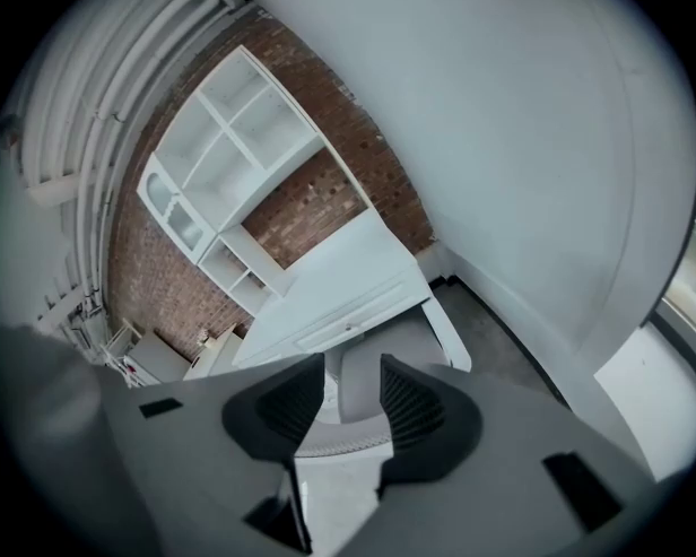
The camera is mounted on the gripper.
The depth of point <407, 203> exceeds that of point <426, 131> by 55.3 centimetres.
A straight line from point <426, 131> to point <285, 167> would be 61.2 centimetres long.
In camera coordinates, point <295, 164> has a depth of 73.6 centimetres.
